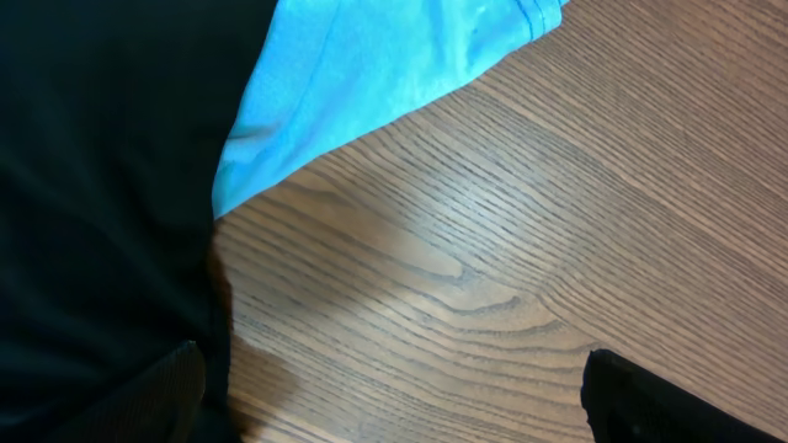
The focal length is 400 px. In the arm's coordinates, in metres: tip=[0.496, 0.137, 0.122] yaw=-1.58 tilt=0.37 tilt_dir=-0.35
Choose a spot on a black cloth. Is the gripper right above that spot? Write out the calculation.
Black cloth: pixel (100, 185)
Going straight down, the gripper lands at: (364, 259)
Gap right in the picture: about -0.118 m
Gap up in the picture: about 0.040 m
Picture right, in the arm's axes = (cos(yaw), sin(yaw)) = (cos(-1.58), sin(-1.58)) = (-0.009, -1.000)
Picture up, in the arm's axes = (-sin(yaw), cos(yaw)) = (1.000, -0.009)
Move = gap right * picture right + gap up * picture up = -0.118 * (-0.009, -1.000) + 0.040 * (1.000, -0.009) = (0.041, 0.118) m
Target = tip + move = (0.496, 0.137) + (0.041, 0.118) = (0.537, 0.255) m
Distance to move = sqrt(0.041^2 + 0.118^2) = 0.125 m
Lined up (within 0.02 m)? 0.125 >= 0.02, so no
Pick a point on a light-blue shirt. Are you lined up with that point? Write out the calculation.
Light-blue shirt: pixel (368, 74)
Going straight down, the gripper lands at: (364, 259)
Gap right in the picture: about 0.002 m
Gap up in the picture: about 0.096 m
Picture right, in the arm's axes = (cos(yaw), sin(yaw)) = (cos(-1.58), sin(-1.58)) = (-0.009, -1.000)
Picture up, in the arm's axes = (-sin(yaw), cos(yaw)) = (1.000, -0.009)
Move = gap right * picture right + gap up * picture up = 0.002 * (-0.009, -1.000) + 0.096 * (1.000, -0.009) = (0.096, -0.003) m
Target = tip + move = (0.496, 0.137) + (0.096, -0.003) = (0.592, 0.134) m
Distance to move = sqrt(0.096^2 + (-0.003)^2) = 0.096 m
Lined up (within 0.02 m)? 0.096 >= 0.02, so no
